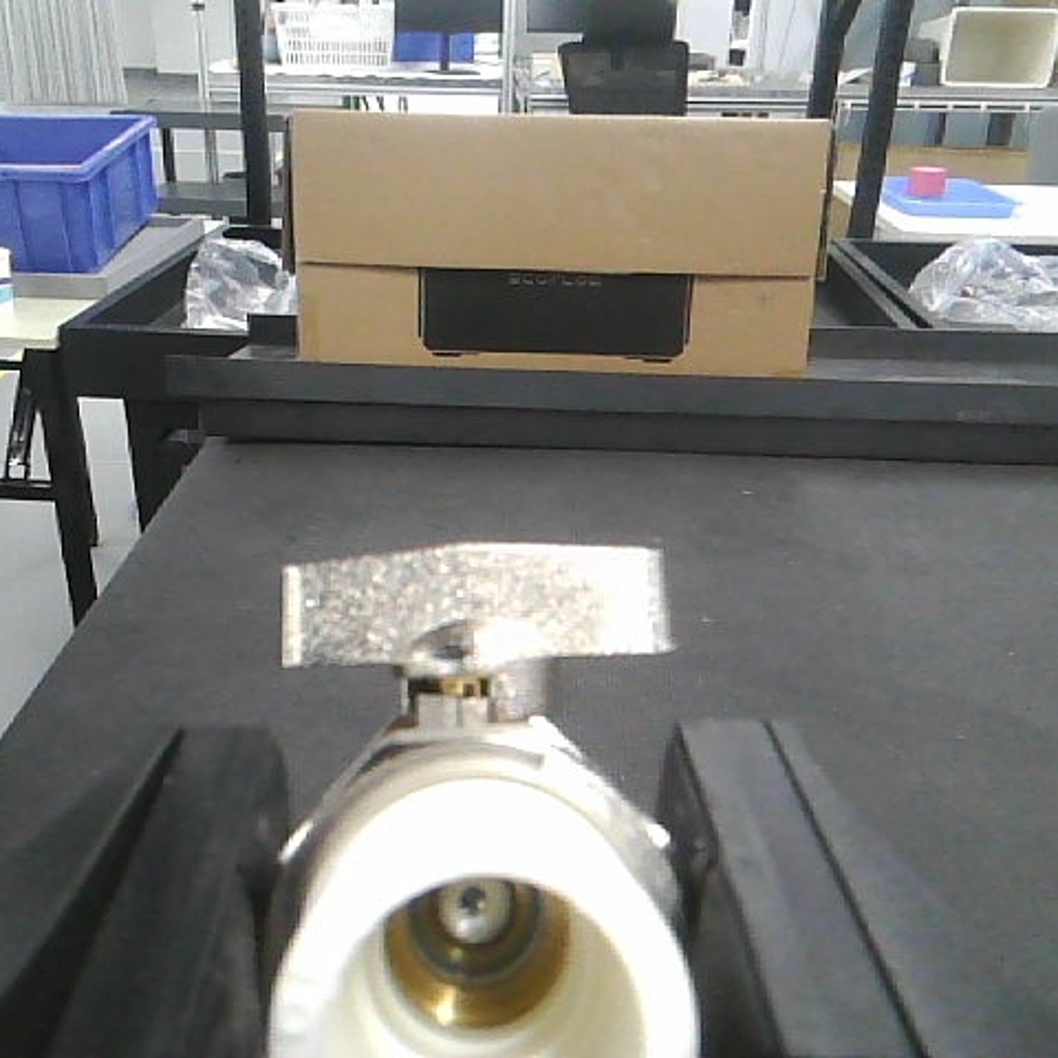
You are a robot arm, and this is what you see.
Which has the larger distance to the camera, the blue tray near (968,197) or the blue crate near (56,188)?
[A] the blue crate [B] the blue tray
Answer: [B]
How wide does the cardboard box near (547,243) measure?
[A] 0.1m [B] 0.2m
Answer: [B]
Tell me which of the plastic bag near (981,281) and the cardboard box near (547,243) sits nearer to the lens.
[A] the cardboard box [B] the plastic bag
Answer: [A]
What is the longest measurement of the cardboard box near (547,243)?
[A] 0.3m [B] 1.4m [C] 0.8m [D] 0.4m
Answer: [D]
